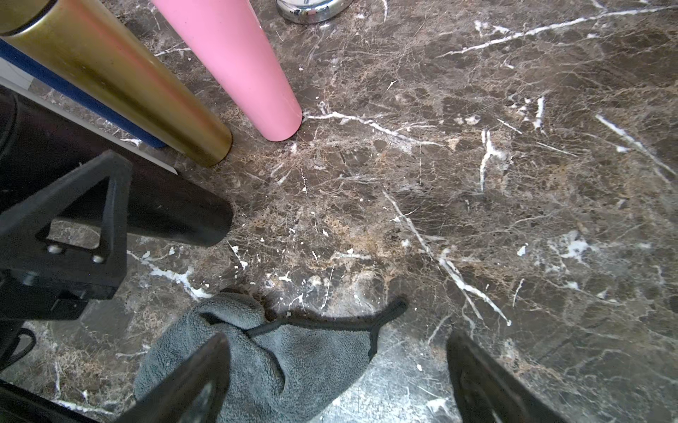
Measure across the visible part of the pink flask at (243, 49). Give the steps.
True size ≈ 6.0 cm
Edge pixels: (212, 75), (264, 33)
Size in pixels = √((264 - 212)² + (75 - 33)²) = 67 px
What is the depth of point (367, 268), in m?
0.261
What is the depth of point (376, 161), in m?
0.290
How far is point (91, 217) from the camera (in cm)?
17.2
